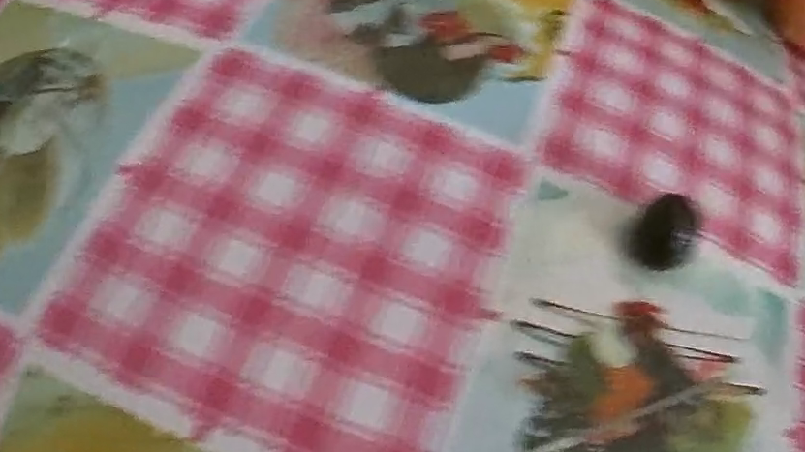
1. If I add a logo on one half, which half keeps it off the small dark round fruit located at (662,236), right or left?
Left
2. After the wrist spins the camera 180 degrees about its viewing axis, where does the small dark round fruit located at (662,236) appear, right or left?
Left
